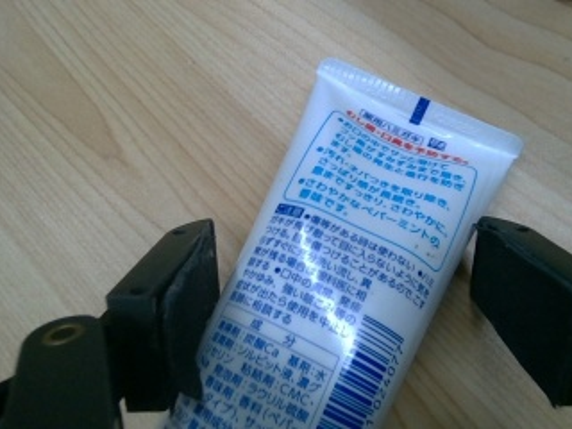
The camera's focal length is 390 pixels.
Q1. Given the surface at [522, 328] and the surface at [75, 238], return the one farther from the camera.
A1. the surface at [75, 238]

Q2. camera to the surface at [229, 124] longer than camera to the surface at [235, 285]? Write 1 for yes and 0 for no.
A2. 1

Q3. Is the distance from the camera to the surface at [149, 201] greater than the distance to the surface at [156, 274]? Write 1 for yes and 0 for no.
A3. 1

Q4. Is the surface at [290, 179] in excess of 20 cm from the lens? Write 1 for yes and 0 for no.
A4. 0

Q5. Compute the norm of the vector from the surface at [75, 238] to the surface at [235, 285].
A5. about 6.5 cm

